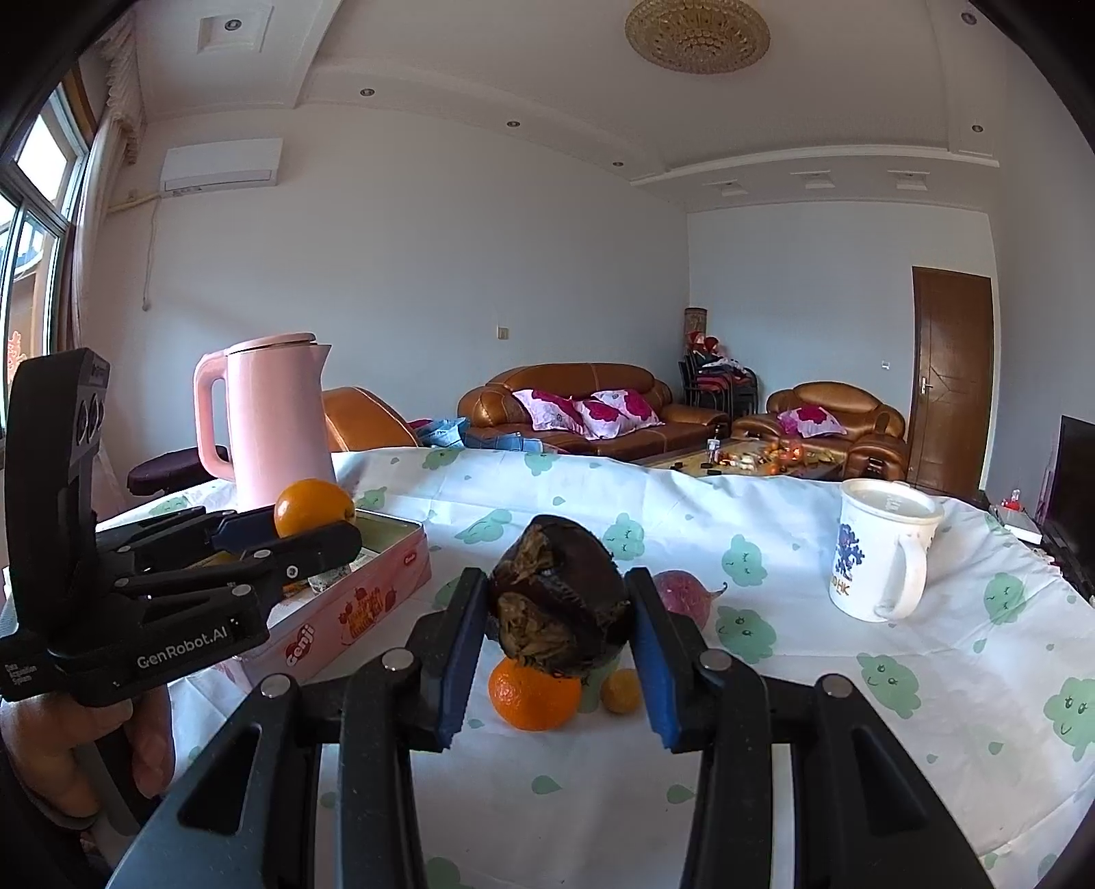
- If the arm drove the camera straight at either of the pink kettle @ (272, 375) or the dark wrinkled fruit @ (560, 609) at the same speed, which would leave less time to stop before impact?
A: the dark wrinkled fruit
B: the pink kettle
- A: the dark wrinkled fruit
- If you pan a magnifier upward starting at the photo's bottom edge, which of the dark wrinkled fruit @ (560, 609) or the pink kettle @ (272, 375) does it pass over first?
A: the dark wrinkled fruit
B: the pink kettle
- A: the dark wrinkled fruit
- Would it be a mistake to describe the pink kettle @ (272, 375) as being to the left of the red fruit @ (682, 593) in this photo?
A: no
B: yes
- A: no
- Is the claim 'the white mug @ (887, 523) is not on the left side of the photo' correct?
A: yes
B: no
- A: yes
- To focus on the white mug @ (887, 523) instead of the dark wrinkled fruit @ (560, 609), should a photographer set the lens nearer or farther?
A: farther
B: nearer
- A: farther
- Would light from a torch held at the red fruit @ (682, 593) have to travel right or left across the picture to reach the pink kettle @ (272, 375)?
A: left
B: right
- A: left
